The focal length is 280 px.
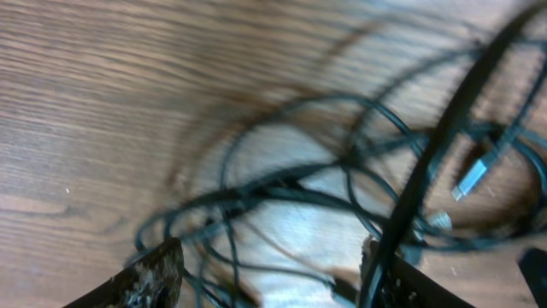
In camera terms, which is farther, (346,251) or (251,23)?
(346,251)

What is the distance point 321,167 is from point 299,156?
0.046ft

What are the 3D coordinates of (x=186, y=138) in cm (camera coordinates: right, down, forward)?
(-5.0, -0.9, 15.7)

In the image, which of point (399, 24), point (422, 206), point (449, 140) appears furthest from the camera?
point (422, 206)

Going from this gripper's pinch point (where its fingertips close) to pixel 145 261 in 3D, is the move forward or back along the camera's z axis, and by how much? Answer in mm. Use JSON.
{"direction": "back", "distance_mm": 23}

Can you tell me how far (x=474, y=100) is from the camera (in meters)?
0.13

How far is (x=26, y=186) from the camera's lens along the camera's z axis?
18.9 centimetres

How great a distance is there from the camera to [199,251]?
199mm

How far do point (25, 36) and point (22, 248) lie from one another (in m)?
0.17

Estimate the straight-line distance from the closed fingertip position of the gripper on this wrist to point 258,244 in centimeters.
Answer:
9.9

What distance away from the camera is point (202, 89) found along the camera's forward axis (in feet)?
0.47

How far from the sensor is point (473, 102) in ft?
0.43

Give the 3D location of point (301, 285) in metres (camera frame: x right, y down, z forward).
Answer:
(0.020, 0.097, 0.205)

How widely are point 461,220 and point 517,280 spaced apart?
0.07 metres

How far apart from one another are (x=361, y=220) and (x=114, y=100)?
159 millimetres

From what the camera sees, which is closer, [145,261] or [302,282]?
[145,261]

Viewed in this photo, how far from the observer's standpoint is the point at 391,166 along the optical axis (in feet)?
0.50

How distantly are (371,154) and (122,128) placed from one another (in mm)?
141

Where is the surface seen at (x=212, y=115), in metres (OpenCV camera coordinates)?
(-0.033, -0.021, 0.149)

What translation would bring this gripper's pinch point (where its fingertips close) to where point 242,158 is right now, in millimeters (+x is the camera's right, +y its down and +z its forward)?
(-17, -31, 64)

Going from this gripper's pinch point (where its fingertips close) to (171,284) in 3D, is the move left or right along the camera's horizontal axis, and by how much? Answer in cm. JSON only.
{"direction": "left", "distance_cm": 3.1}

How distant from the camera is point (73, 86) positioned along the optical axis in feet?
0.49

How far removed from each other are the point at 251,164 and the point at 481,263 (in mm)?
161

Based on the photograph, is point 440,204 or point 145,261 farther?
point 440,204

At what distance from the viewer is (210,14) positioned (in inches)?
4.96

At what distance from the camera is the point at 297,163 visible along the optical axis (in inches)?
6.19

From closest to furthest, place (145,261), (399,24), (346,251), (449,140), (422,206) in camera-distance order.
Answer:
(145,261) → (399,24) → (449,140) → (422,206) → (346,251)
